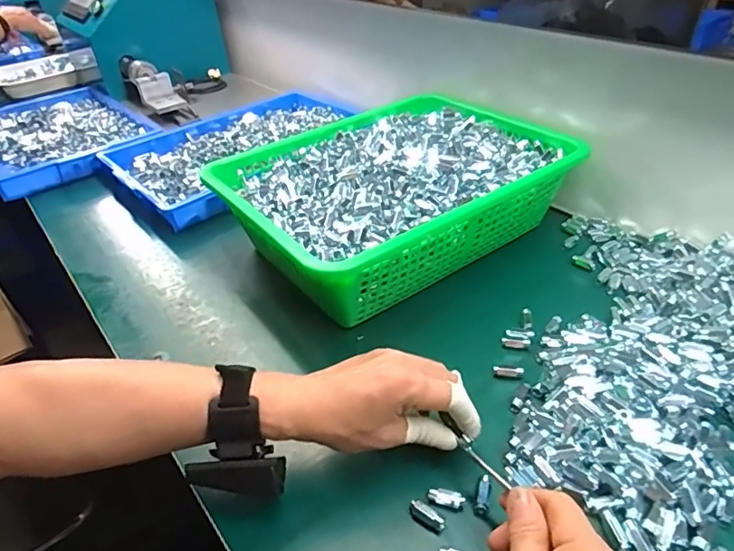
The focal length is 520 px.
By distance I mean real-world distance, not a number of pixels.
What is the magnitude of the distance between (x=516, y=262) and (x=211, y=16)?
3.819 feet

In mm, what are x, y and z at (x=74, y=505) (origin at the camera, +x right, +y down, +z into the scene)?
(-658, 517, 1168)

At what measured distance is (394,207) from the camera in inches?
23.00

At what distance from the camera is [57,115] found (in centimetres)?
106.2

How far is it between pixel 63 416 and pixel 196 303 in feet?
0.91

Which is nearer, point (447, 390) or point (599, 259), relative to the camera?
point (447, 390)

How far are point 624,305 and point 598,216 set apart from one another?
0.16 m

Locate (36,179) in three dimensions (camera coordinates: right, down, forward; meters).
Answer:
(-0.547, -0.158, 0.860)

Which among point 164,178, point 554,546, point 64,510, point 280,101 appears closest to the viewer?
point 554,546

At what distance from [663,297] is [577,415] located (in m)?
0.20

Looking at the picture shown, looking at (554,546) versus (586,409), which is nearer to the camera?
(554,546)

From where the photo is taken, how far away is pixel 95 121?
1031 millimetres

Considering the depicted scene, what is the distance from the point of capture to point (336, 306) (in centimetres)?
53.3

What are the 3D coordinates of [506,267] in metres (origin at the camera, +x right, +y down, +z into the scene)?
(0.166, -0.009, 0.619)

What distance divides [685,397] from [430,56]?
24.56 inches

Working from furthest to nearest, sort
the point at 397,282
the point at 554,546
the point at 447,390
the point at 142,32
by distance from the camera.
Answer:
the point at 142,32, the point at 397,282, the point at 447,390, the point at 554,546

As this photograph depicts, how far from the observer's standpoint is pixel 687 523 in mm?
361

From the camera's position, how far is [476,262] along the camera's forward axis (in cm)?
63.4

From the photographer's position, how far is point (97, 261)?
701 millimetres

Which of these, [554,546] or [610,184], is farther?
[610,184]

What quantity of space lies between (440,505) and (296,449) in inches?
5.09

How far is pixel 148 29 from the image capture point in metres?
1.38

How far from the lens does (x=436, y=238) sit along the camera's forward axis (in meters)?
0.53
